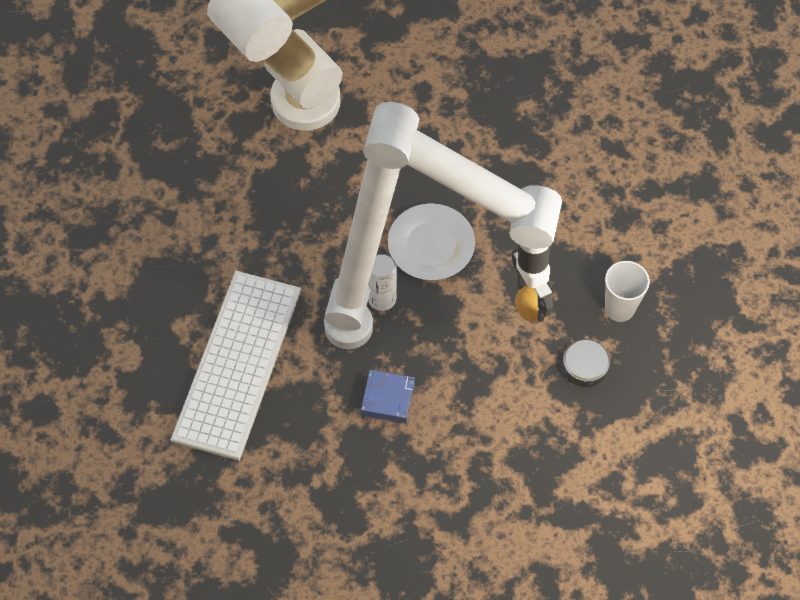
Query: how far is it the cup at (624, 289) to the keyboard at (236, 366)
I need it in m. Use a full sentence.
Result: The actual distance between the cup at (624, 289) and the keyboard at (236, 366) is close to 0.73 m.
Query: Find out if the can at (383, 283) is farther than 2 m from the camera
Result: yes
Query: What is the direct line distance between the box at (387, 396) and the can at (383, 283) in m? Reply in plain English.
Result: Straight-line distance, the box at (387, 396) to the can at (383, 283): 0.20 m.
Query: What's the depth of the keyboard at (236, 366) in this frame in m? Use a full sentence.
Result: The depth of the keyboard at (236, 366) is 3.03 m.
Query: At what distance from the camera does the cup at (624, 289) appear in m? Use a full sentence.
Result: Measured from the camera, the cup at (624, 289) is 3.10 m away.
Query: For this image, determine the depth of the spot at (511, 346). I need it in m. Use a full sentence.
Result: Seen from the camera, the spot at (511, 346) lies at a depth of 3.07 m.
